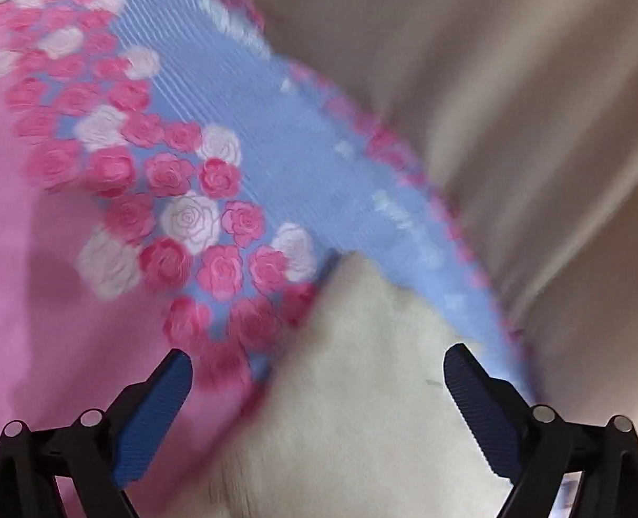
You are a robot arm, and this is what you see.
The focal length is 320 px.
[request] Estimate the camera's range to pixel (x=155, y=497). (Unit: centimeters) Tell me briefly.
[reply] Estimated at 9.8 centimeters.
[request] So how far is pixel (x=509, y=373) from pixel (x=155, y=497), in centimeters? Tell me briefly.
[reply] approx 46.0 centimeters
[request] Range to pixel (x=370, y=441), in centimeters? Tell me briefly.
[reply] The depth is 17.0 centimeters.
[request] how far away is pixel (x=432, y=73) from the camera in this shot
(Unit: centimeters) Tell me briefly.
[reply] I'd estimate 28.6 centimeters.
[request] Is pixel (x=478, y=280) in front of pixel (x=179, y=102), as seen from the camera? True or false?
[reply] False
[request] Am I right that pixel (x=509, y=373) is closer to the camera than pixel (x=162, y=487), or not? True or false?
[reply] False
